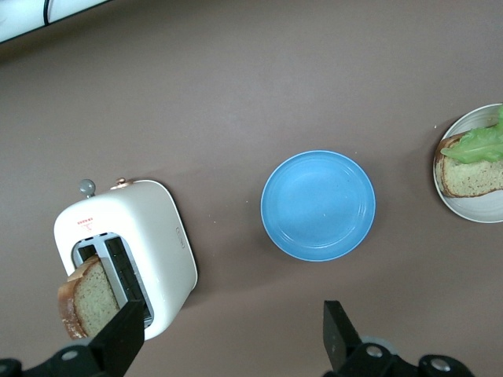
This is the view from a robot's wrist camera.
<question>What distance is the slice located at 86,298 from the robot's fingertips (m)?</question>
<answer>0.311</answer>
<question>Tell me the sideways offset of the white toaster located at 128,224 relative to the end effector. Use m. Positive means right.</question>
<answer>-0.162</answer>
<question>In the gripper's frame of reference, is the blue plate located at 318,198 up or down from the jaws' axis, and how much (m)? Positive means down.</question>
<answer>-0.017</answer>
